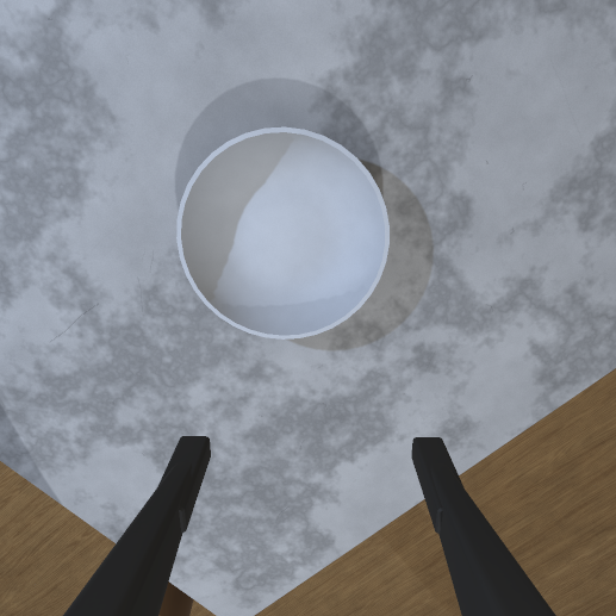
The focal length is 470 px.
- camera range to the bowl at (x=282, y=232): 13.4 in
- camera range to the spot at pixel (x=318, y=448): 16.0 in
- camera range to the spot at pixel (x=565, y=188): 13.2 in
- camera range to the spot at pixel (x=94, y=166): 12.9 in
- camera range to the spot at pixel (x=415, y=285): 14.1 in
